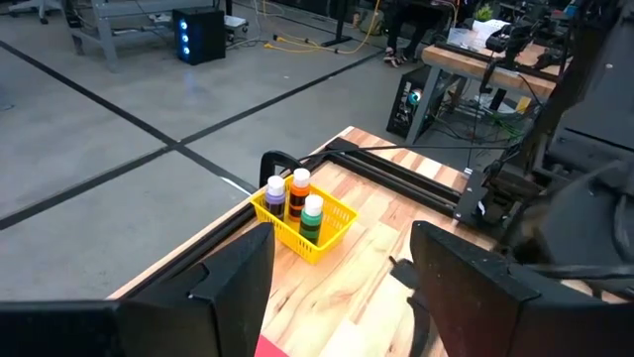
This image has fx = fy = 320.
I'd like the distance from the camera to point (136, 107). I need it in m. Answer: around 2.545 metres
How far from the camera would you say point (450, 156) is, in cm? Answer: around 226.4 centimetres
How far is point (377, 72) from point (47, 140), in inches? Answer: around 129.9 inches
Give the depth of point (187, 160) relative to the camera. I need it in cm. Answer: around 209.9 centimetres
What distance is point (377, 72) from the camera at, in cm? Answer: around 394.1 centimetres
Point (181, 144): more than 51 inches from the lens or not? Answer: yes
